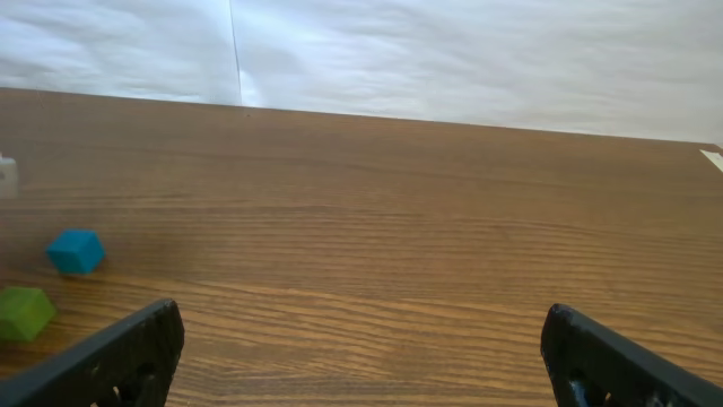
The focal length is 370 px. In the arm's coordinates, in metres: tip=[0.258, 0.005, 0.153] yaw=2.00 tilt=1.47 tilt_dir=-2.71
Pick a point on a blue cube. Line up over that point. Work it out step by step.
Blue cube: at (77, 251)
Where the gripper would land: below the picture
Gap right in the picture ≈ -0.233 m
Gap up in the picture ≈ 0.162 m
Picture right, in the arm's axes = (cos(yaw), sin(yaw)) = (cos(2.00), sin(2.00)) = (-0.416, 0.909)
Picture up, in the arm's axes = (-sin(yaw), cos(yaw)) = (-0.909, -0.416)
Move = gap right × picture right + gap up × picture up = -0.233 × (-0.416, 0.909) + 0.162 × (-0.909, -0.416) = (-0.050, -0.279) m
New position = tip + move = (0.258, 0.005) + (-0.050, -0.279) = (0.208, -0.274) m
Length of the move = √((-0.050)² + (-0.279)²) = 0.283 m
Already lined up (within 0.02 m)? 0.283 ≥ 0.02, so no
